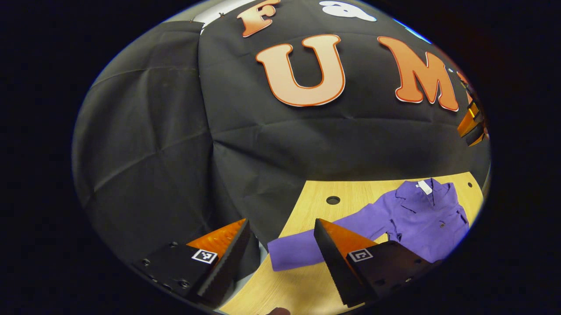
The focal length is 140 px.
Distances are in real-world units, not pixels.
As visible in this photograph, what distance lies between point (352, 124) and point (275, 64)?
0.370 meters

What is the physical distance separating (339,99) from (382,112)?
167mm

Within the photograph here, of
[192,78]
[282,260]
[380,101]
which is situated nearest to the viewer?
[282,260]

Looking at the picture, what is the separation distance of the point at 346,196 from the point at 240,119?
0.579 metres

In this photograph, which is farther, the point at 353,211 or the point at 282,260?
the point at 353,211

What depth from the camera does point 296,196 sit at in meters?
0.712

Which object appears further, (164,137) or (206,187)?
(206,187)

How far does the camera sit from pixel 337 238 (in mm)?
98

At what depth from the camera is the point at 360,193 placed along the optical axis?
499mm

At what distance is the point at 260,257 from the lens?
79.9cm

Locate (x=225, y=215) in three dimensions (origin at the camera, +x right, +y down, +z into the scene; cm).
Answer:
(-29.6, 33.8, 66.8)

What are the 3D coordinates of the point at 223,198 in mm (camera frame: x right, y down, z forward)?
(-296, 219, 661)

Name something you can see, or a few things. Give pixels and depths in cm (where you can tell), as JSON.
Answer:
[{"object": "purple long-sleeved garment", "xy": [427, 214]}, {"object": "wooden table", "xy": [315, 197], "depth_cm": 54.3}]

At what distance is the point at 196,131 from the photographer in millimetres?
524

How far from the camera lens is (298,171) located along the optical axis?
0.660m

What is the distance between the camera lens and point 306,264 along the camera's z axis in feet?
0.868

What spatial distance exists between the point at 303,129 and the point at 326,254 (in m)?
0.486

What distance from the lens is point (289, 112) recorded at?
495mm
